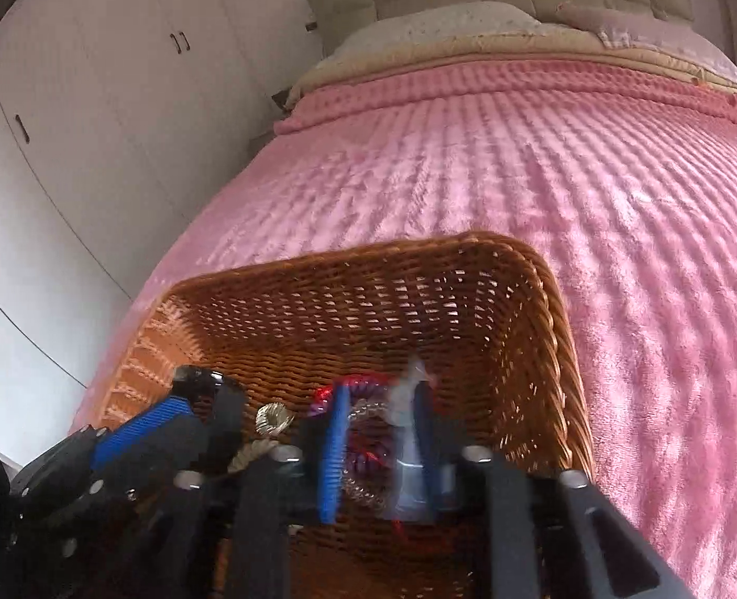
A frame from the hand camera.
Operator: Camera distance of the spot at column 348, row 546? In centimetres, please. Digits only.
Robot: 12.3
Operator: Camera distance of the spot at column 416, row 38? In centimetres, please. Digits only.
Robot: 69.8
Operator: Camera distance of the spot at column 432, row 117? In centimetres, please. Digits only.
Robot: 50.1
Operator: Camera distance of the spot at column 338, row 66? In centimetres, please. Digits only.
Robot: 78.1
